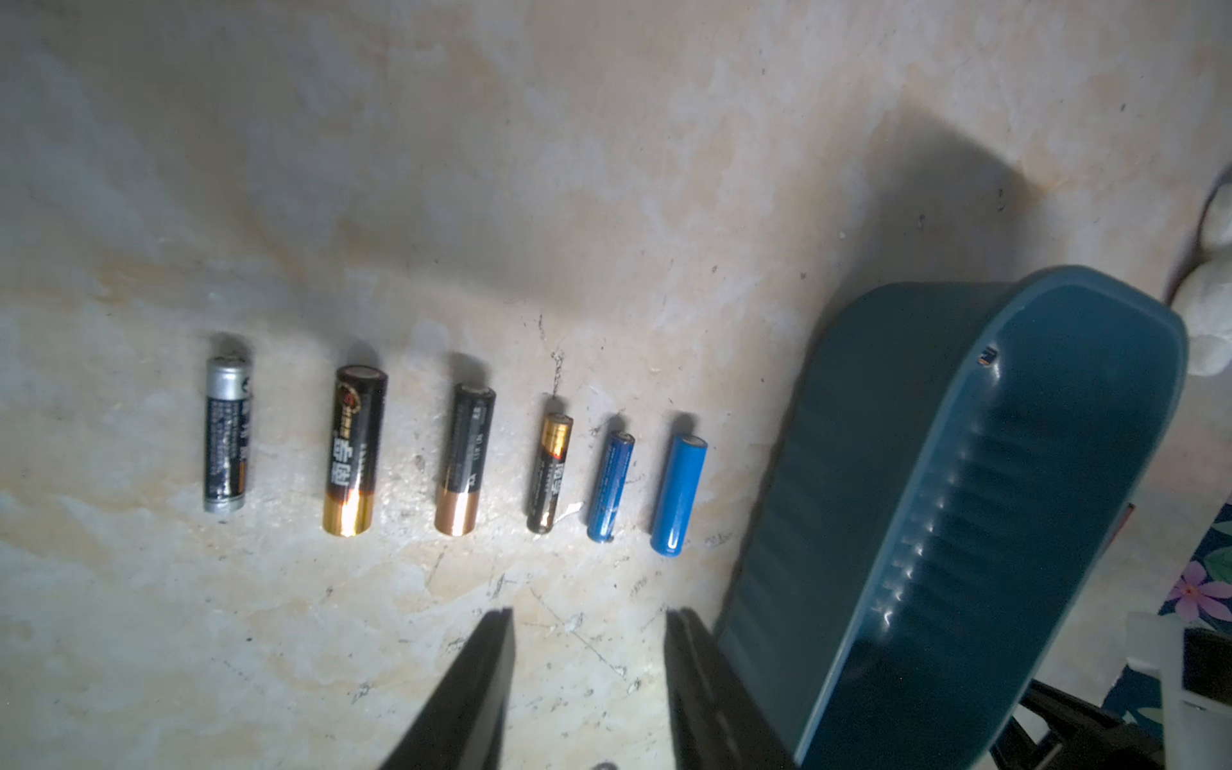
Query: Estimate the distance between the camera and the black-and-silver battery seen at 228,373. Answer in m.
Result: Looks like 0.116 m.
Query: Estimate the distance between the camera and the black-and-gold battery seen at 361,383. Answer in m.
Result: Looks like 0.124 m.
Query: Could you tell me how far apart the black-and-gold battery seen at 361,383 and the black-and-silver battery seen at 228,373 really are? Answer in m.
Result: 0.033 m or so.
Query: Give the true size of the black-and-gold battery seen at 361,383 along its longest axis. Answer in m.
Result: Roughly 0.051 m.
